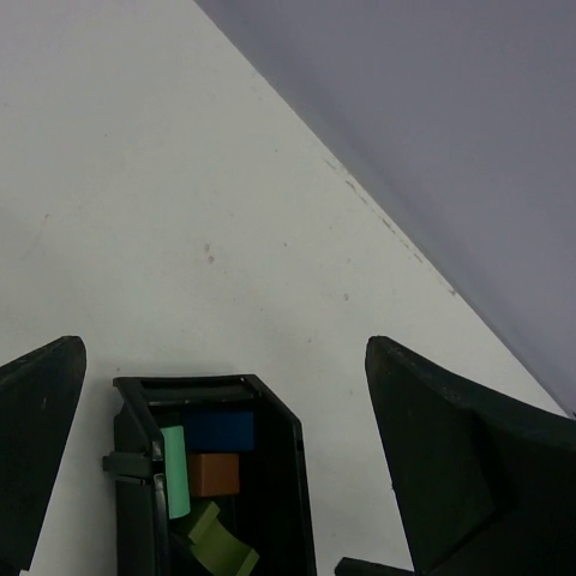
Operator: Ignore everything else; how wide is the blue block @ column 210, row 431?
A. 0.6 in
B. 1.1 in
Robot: B
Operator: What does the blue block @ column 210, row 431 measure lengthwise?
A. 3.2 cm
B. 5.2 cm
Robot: B
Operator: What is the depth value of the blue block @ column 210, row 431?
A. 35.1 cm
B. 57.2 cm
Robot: A
